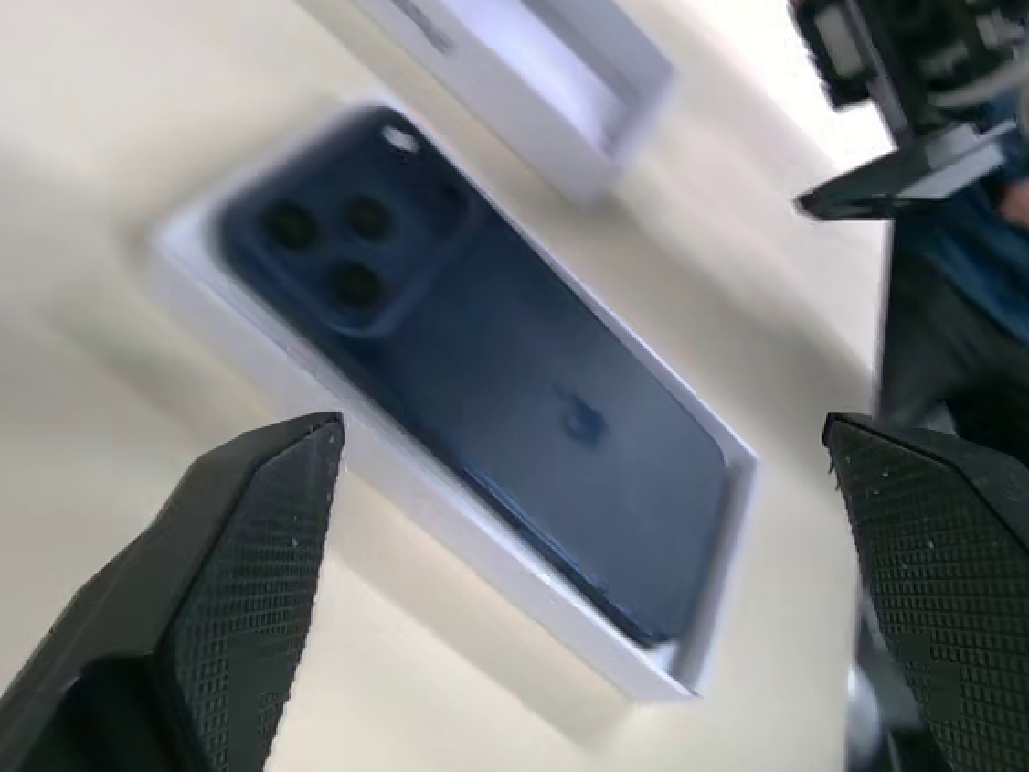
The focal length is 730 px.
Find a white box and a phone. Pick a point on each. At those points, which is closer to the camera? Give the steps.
White box: pixel (194, 282), depth ~ 15.3 cm
Phone: pixel (368, 242), depth ~ 17.5 cm
Comparison: 15.3 < 17.5
Closer: white box
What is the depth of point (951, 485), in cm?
7.3
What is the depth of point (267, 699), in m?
0.07
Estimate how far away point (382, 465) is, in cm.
16.7
